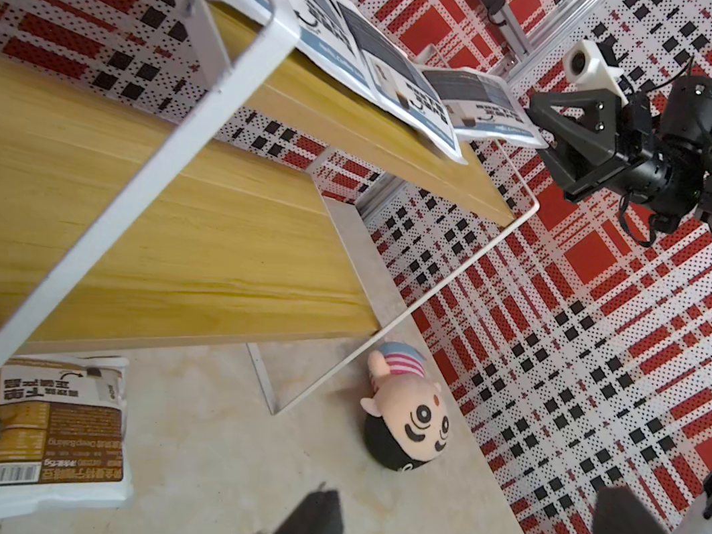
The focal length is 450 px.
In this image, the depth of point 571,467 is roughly 74 centimeters.
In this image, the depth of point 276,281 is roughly 40 centimeters.
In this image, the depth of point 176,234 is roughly 36 centimeters.
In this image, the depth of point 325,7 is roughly 26 centimeters.
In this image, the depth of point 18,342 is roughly 25 centimeters.
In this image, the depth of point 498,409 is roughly 83 centimeters.
